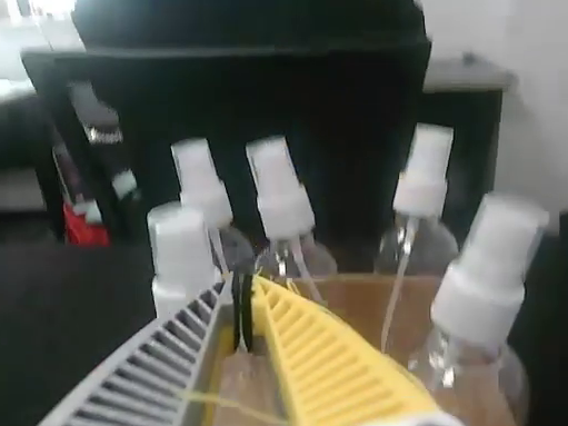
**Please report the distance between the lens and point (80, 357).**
41.5 cm

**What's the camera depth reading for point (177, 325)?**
10.8 cm

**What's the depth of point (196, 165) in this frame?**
28.4 cm

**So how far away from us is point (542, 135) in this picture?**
149.4 cm

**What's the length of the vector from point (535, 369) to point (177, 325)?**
30.2 cm

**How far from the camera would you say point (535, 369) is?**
32.8 cm

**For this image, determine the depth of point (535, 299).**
41.5 cm

